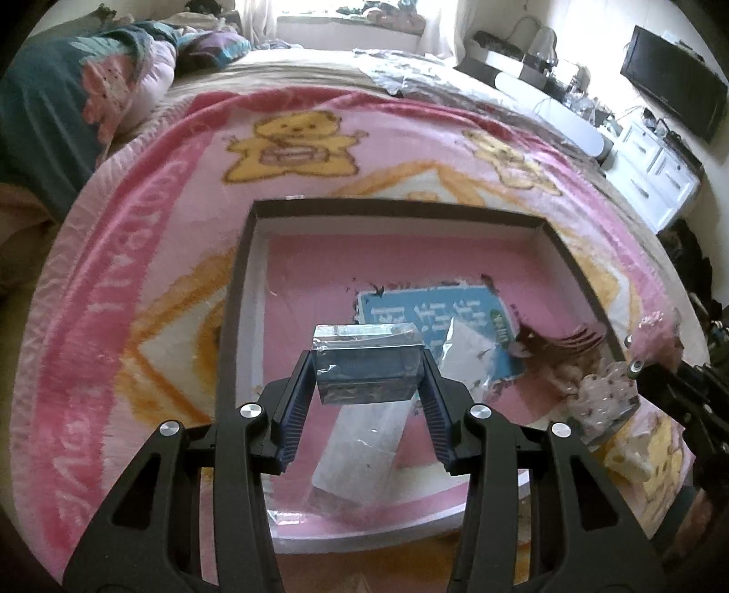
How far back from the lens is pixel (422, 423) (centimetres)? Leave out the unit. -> 15.6
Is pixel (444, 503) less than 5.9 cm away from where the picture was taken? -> no
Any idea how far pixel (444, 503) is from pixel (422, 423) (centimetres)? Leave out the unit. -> 5.4
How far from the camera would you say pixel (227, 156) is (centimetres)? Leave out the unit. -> 29.7
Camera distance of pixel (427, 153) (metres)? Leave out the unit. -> 0.368
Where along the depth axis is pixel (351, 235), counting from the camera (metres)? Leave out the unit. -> 0.237
